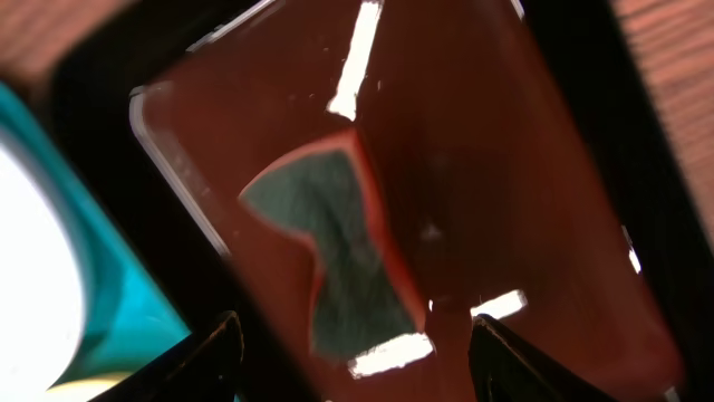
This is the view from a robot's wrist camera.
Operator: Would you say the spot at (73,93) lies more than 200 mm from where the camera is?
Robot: no
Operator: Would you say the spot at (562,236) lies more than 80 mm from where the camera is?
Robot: yes
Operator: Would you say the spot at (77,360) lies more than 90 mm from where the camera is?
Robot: yes
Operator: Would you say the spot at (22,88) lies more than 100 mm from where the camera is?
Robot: yes
